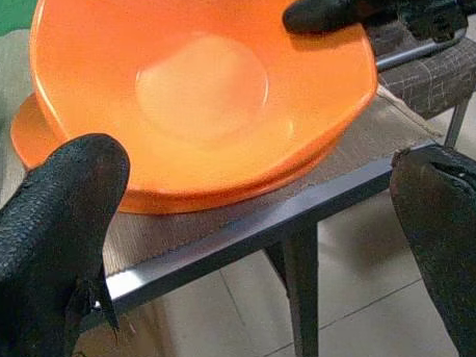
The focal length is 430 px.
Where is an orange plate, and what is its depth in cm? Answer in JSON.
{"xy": [162, 49], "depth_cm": 30.3}
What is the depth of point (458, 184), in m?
0.075
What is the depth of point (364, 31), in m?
0.245
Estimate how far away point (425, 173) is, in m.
0.084
